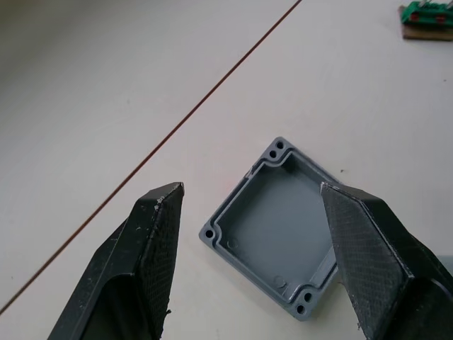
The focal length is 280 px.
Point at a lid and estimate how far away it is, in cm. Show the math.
Position in the image: (275, 226)
Opposite edges: (249, 279), (333, 177)
Size in pixels = sqrt((333 - 249)^2 + (279 - 177)^2) = 132 px
Physical size ≈ 7.5 cm
Depth = focal length * physical size / size in pixels = 280 * 7.5 / 132 = 15.9 cm
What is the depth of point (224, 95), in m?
0.18
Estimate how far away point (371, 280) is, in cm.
6.8
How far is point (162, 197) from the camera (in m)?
0.08
